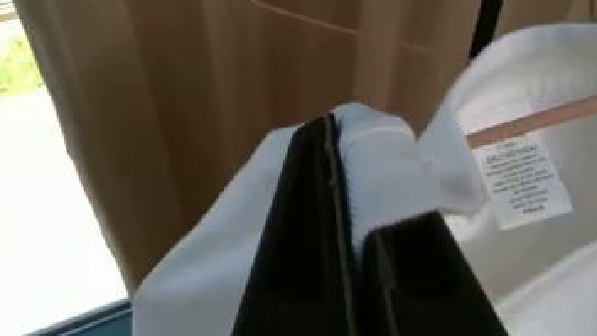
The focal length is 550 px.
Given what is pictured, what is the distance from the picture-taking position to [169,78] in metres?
0.716

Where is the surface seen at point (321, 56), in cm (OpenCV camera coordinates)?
(3.1, -15.2, 74.7)

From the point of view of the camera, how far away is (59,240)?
1150 mm

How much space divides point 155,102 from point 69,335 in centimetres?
82.8

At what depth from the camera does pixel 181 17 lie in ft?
2.083

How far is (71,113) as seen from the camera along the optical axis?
657 mm

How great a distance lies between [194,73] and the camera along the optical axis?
2.278 feet

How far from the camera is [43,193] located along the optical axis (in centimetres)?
105.2

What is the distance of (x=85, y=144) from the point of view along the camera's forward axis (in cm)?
69.5

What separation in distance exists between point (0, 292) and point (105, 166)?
2.097 feet

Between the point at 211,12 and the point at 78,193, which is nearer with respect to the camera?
the point at 211,12

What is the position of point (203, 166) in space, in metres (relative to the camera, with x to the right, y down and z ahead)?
(-0.142, -0.003, 0.823)

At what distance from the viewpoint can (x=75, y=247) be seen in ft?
3.868

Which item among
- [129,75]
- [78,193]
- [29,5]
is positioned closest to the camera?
[29,5]

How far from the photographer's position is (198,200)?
0.898m

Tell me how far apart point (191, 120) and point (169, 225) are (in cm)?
22.1

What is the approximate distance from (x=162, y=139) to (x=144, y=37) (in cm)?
19.1

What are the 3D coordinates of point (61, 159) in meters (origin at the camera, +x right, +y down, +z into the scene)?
(-0.438, -0.016, 1.016)

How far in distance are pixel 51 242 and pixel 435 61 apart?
848 mm

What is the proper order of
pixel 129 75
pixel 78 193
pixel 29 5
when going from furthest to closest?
1. pixel 78 193
2. pixel 129 75
3. pixel 29 5

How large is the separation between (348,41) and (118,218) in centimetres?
41.0
